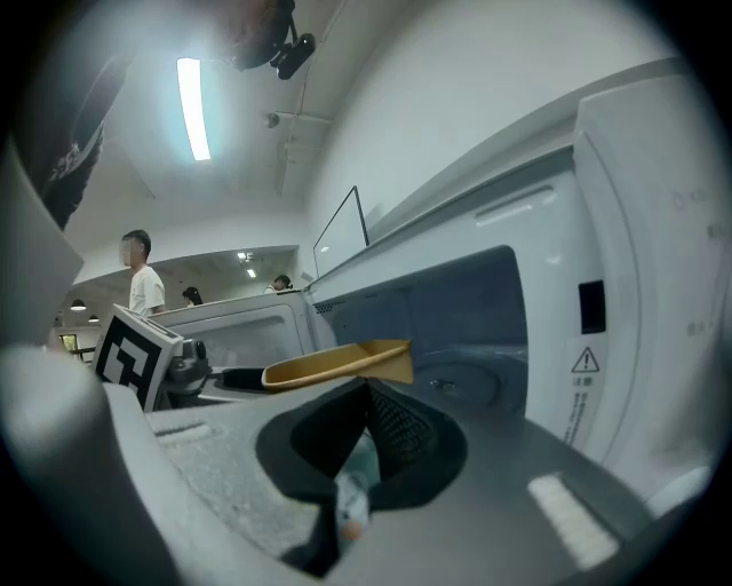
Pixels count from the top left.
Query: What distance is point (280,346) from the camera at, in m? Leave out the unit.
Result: 0.3
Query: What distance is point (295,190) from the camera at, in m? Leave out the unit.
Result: 2.8
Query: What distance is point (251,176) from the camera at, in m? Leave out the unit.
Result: 2.2
